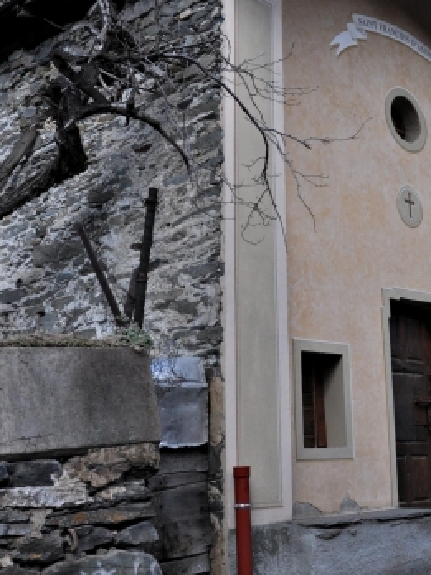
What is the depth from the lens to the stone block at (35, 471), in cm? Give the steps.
Edges: (10, 474), (61, 471)
True span parallel to the image plane ≈ 24.4 cm
Apparent span = √((61 - 10)² + (474 - 471)²) = 51 px
Focal length ≈ 970 px
Distance from the camera = focal length × true span / apparent span = 970 × 24.4 / 51 = 464.1 cm
